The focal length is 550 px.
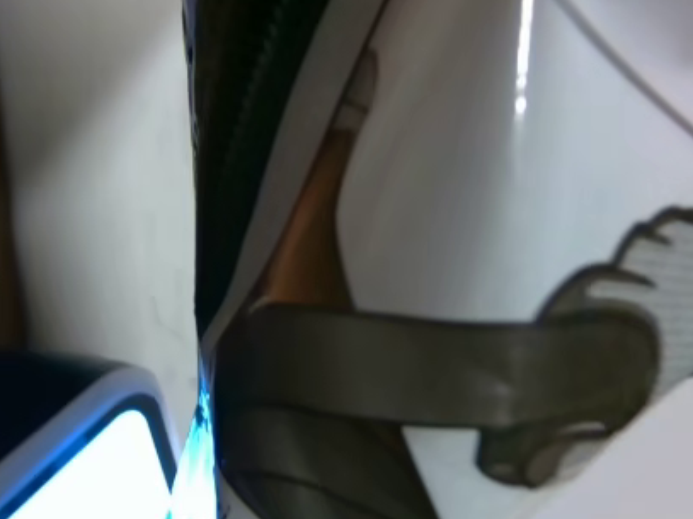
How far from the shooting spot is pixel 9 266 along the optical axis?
23.3 cm

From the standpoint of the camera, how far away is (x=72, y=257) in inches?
9.29

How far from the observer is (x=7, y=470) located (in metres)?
0.14

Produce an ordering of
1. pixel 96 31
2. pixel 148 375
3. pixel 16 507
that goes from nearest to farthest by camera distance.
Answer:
pixel 16 507 < pixel 148 375 < pixel 96 31

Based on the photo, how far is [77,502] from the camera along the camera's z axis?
156 millimetres

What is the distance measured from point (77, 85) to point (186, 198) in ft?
0.21

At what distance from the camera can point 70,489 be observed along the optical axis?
153 mm

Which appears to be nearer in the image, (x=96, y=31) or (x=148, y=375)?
(x=148, y=375)

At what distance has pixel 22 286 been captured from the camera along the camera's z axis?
24.0cm

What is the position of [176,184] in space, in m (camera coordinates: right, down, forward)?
(-0.070, -0.031, 0.225)

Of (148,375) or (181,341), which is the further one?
(181,341)

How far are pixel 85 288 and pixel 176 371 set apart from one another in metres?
0.06

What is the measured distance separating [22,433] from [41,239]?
11.7 cm

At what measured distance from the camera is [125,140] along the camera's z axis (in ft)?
0.73

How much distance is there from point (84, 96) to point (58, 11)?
0.03m

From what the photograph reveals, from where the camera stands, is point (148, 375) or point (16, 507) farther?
point (148, 375)

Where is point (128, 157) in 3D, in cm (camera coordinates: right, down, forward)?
(-9.0, -4.2, 22.4)

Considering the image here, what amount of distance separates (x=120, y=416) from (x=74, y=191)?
111 millimetres

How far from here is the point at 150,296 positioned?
23.6 cm

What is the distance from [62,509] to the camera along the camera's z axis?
5.94 inches

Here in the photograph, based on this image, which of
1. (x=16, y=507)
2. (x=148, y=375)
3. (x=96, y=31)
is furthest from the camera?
(x=96, y=31)

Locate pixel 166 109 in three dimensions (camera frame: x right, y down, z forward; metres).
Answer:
(-0.072, -0.060, 0.218)
